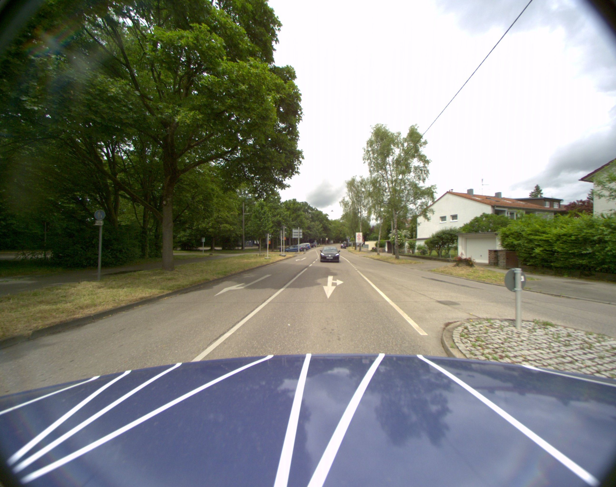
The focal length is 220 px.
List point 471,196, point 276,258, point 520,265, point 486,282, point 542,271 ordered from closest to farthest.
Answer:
point 486,282 < point 542,271 < point 520,265 < point 276,258 < point 471,196

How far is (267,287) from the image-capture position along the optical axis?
8.93 metres

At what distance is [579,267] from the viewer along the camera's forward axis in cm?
1101

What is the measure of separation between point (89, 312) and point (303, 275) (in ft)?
28.2

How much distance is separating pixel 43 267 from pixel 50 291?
924 centimetres

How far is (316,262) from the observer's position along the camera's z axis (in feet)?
66.4

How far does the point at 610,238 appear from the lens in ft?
28.6

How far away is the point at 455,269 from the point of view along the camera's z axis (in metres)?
12.5

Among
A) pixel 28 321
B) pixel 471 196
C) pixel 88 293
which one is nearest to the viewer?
pixel 28 321

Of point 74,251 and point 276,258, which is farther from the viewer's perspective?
point 276,258

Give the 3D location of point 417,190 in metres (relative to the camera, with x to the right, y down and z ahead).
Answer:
(9.90, -5.09, 19.72)

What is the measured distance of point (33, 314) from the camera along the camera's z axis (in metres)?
4.99

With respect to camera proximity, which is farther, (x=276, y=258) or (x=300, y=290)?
(x=276, y=258)

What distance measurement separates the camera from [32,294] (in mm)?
6506

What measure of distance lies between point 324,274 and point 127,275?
9.68 metres

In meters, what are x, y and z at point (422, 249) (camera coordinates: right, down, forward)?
(13.82, 0.43, 26.31)

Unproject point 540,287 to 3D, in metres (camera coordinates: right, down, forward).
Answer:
(9.24, 1.65, 8.64)

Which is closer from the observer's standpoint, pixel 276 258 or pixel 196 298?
pixel 196 298

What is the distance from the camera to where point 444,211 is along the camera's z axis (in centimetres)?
3544

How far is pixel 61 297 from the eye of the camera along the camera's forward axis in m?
6.27

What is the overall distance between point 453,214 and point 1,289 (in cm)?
4302

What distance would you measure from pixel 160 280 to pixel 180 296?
8.50ft

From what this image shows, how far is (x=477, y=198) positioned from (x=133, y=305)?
40374mm
